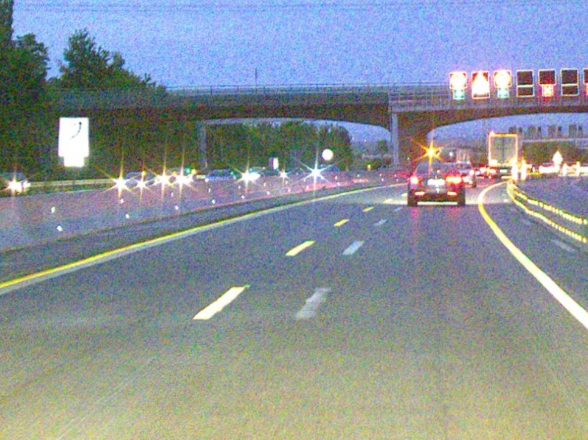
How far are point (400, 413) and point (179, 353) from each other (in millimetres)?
4665

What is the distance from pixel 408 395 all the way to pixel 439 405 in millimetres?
620

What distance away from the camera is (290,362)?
19542 mm

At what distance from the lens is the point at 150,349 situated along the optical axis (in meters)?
21.2

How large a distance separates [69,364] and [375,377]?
2337mm

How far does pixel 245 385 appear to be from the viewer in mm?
17878

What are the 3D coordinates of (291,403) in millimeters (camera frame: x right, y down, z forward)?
(-13, 1121, 16558)

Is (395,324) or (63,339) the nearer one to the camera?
(63,339)

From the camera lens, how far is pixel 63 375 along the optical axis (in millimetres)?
18659

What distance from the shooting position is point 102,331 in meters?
23.3

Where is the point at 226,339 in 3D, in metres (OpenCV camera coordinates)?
(-0.55, 0.98, 22.10)

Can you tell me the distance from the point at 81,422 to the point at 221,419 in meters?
0.80

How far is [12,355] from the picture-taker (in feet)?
66.1

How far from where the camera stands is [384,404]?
16579 mm

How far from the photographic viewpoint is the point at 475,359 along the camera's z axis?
20.0 metres

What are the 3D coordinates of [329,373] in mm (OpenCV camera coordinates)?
(244, 1061, 18760)

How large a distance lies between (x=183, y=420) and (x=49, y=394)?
1979 mm

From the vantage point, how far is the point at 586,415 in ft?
51.7

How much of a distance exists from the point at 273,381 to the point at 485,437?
12.0 feet
